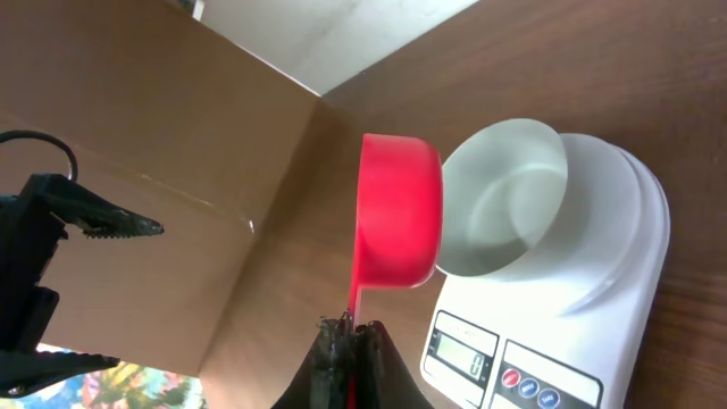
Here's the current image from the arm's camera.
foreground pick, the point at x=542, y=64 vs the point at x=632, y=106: the point at x=632, y=106
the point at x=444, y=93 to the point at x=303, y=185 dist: 16.5 in
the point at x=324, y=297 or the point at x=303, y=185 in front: the point at x=324, y=297
